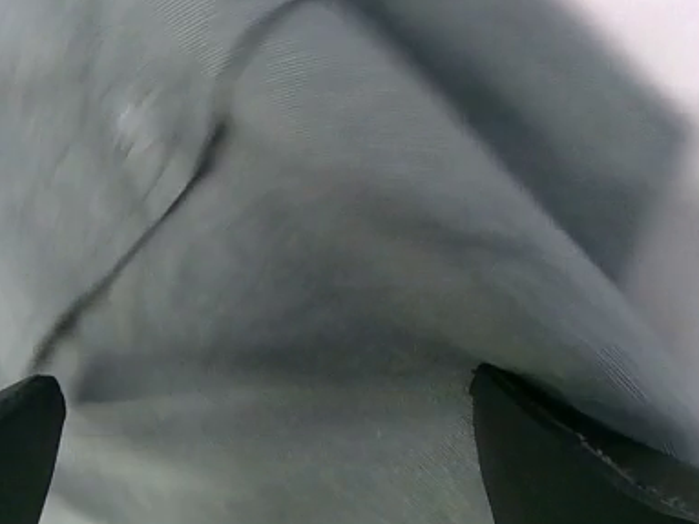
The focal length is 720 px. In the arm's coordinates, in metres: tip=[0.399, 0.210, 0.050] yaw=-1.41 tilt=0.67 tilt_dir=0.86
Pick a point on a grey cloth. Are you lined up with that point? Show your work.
Grey cloth: pixel (185, 174)
Spot straight below the gripper: (296, 360)
Gap right in the image ≈ -0.023 m
Gap up in the image ≈ 0.040 m
Image right, in the arm's axes = (cos(yaw), sin(yaw)) = (cos(-1.41), sin(-1.41)) = (0.160, -0.987)
Image up, in the arm's axes = (-sin(yaw), cos(yaw)) = (0.987, 0.160)
Move = gap right · image right + gap up · image up = -0.023 · (0.160, -0.987) + 0.040 · (0.987, 0.160) = (0.036, 0.029) m
New position = tip + move = (0.399, 0.210) + (0.036, 0.029) = (0.435, 0.239) m
Distance to move = √(0.036² + 0.029²) = 0.046 m
Lined up (within 0.02 m)? 0.046 ≥ 0.02, so no
